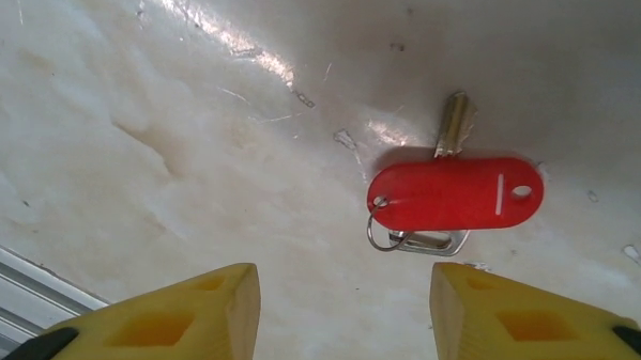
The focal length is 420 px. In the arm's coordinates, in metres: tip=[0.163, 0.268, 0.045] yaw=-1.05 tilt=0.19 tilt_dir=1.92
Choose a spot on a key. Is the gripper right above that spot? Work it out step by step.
Key: at (455, 194)
Where the gripper would land: (364, 203)
Gap right in the image ~ 0.025 m
Gap up in the image ~ 0.004 m
Image right, in the arm's axes = (cos(yaw), sin(yaw)) = (cos(-1.05), sin(-1.05)) = (0.498, -0.867)
Image up, in the arm's axes = (-sin(yaw), cos(yaw)) = (0.867, 0.498)
Move = gap right * image right + gap up * image up = 0.025 * (0.498, -0.867) + 0.004 * (0.867, 0.498) = (0.016, -0.020) m
New position = tip + move = (0.163, 0.268) + (0.016, -0.020) = (0.179, 0.248) m
Length of the move = sqrt(0.016**2 + (-0.020)**2) = 0.026 m
Lined up (within 0.02 m)? 0.026 >= 0.02, so no
